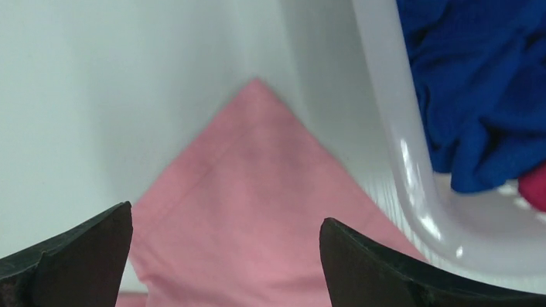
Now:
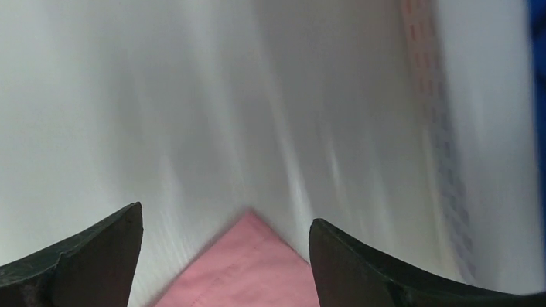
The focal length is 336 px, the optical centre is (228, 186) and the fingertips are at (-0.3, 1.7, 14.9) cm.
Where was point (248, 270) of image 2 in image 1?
[256, 142]
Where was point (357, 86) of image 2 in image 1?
out of view
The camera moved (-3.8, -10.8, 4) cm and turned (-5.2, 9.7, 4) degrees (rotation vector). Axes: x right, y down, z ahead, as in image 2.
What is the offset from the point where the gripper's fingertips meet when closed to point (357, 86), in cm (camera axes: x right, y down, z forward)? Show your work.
In image 1: out of view, so can't triangulate
Estimated depth ≈ 16.9 cm
Right of the camera = (x - centre x) × depth / focal length = (357 - 228) × 16.9 / 336 = 6.5 cm
Down from the camera = (y - centre y) × depth / focal length = (86 - 186) × 16.9 / 336 = -5.0 cm
From the fingertips = (right, down, depth) - fingertips = (6.5, -5.0, 16.9) - (-0.3, 1.7, 14.9) = (6.8, -6.7, 2.0) cm
Is that point where the fingertips would close? no
